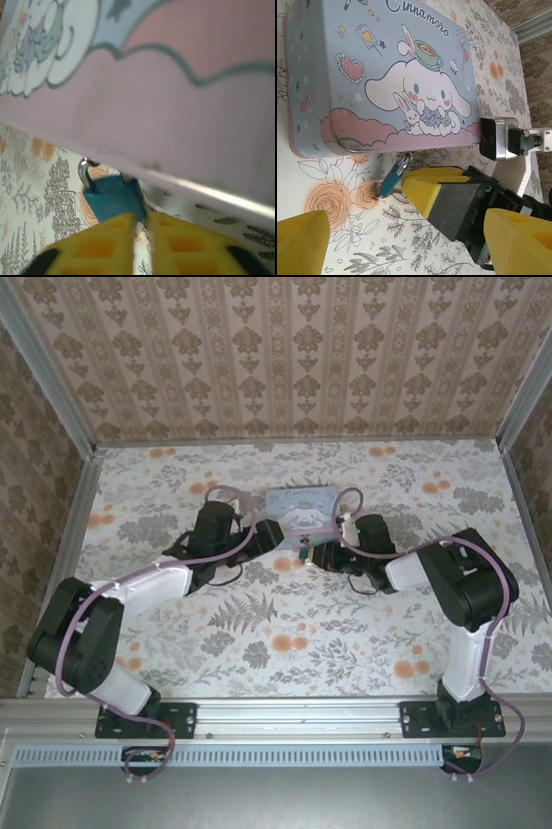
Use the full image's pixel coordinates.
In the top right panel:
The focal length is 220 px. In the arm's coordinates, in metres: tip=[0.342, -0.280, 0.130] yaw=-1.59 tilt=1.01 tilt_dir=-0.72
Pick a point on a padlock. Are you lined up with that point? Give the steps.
Padlock: at (391, 178)
Where the gripper would land if lowered vertically: (302, 209)
Gap right in the picture ≈ 0.069 m
Gap up in the picture ≈ 0.024 m
Picture right, in the arm's axes = (cos(yaw), sin(yaw)) = (cos(-1.59), sin(-1.59)) = (-0.019, -1.000)
Picture up, in the arm's axes = (-sin(yaw), cos(yaw)) = (1.000, -0.019)
Move = gap right × picture right + gap up × picture up = 0.069 × (-0.019, -1.000) + 0.024 × (1.000, -0.019) = (0.023, -0.069) m
New position = tip + move = (0.342, -0.280) + (0.023, -0.069) = (0.365, -0.349) m
Length of the move = √(0.023² + (-0.069)²) = 0.073 m
Lined up (within 0.02 m)? 0.073 ≥ 0.02, so no
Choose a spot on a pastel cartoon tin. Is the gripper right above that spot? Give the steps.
Pastel cartoon tin: at (383, 86)
Where the gripper would land if lowered vertically: (302, 209)
Gap right in the picture ≈ 0.017 m
Gap up in the picture ≈ 0.082 m
Picture right, in the arm's axes = (cos(yaw), sin(yaw)) = (cos(-1.59), sin(-1.59)) = (-0.019, -1.000)
Picture up, in the arm's axes = (-sin(yaw), cos(yaw)) = (1.000, -0.019)
Move = gap right × picture right + gap up × picture up = 0.017 × (-0.019, -1.000) + 0.082 × (1.000, -0.019) = (0.082, -0.019) m
New position = tip + move = (0.342, -0.280) + (0.082, -0.019) = (0.424, -0.299) m
Length of the move = √(0.082² + (-0.019)²) = 0.084 m
Lined up (within 0.02 m)? 0.084 ≥ 0.02, so no
